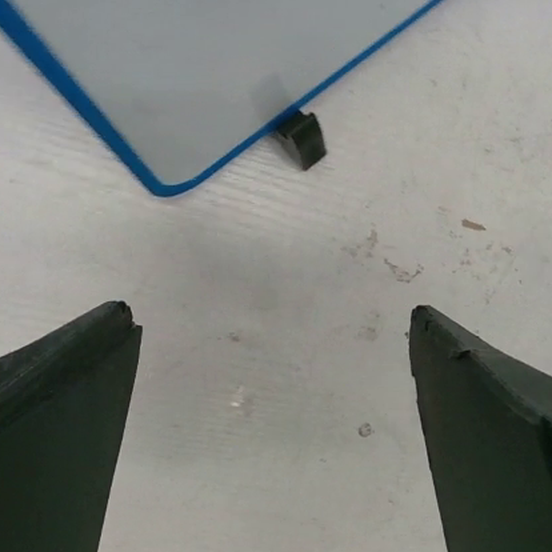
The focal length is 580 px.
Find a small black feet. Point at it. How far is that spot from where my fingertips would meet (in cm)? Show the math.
Where the fingertips would meet: at (268, 315), depth ≈ 14.9 cm
Small black feet: at (298, 132), depth ≈ 23.7 cm
Ahead = object depth − fingertip depth = 23.7 − 14.9 = 8.8 cm
Right of the fingertips ≈ 0.9 cm
Down from the fingertips ≈ -6.5 cm
Distance = √(ahead² + right² + down²) = √(8.8² + 0.9² + (-6.5)²) = 11.0 cm
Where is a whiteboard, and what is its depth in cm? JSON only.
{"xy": [187, 26], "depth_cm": 15.6}
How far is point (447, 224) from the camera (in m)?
0.273
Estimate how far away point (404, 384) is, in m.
0.275
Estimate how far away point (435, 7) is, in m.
0.265
